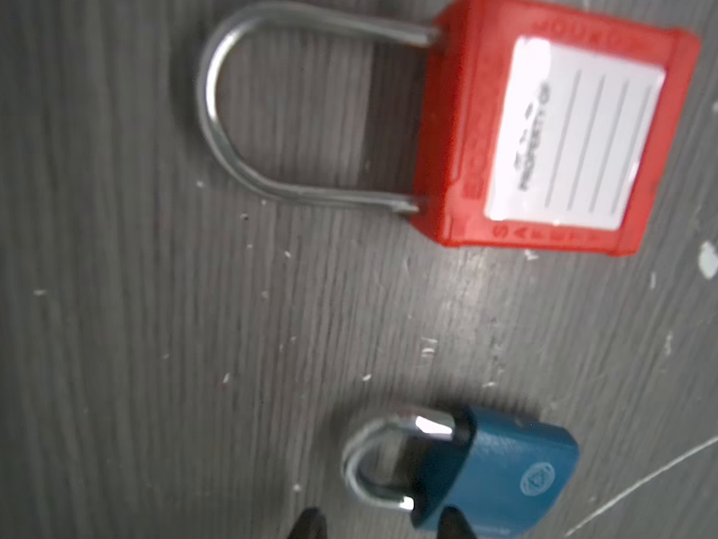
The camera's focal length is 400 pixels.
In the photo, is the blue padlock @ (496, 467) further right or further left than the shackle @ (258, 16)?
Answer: right
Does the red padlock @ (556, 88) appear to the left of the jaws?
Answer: nope
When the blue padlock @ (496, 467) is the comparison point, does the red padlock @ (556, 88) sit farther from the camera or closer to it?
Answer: closer
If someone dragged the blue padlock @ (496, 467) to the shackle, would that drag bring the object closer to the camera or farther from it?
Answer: closer
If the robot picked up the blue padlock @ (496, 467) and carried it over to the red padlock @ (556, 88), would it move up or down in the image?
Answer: up
